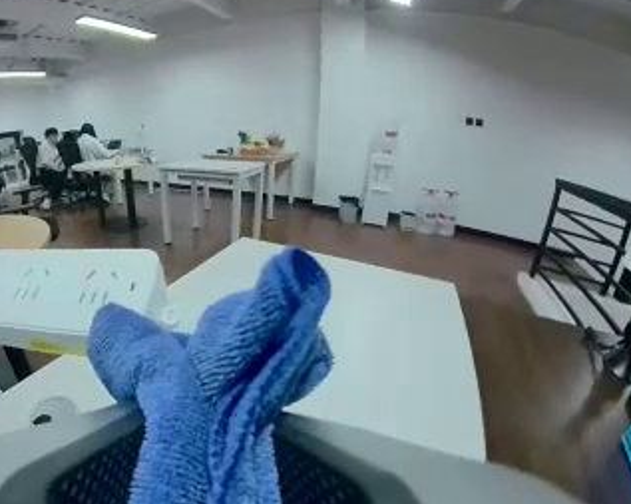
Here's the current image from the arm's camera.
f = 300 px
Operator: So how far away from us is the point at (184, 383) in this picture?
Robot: about 0.08 m
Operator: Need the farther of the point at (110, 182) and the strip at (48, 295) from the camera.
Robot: the point at (110, 182)
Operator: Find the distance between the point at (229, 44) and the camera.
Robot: about 3.47 m
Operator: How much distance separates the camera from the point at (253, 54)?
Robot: about 3.49 m
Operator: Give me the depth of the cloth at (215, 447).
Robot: about 0.07 m
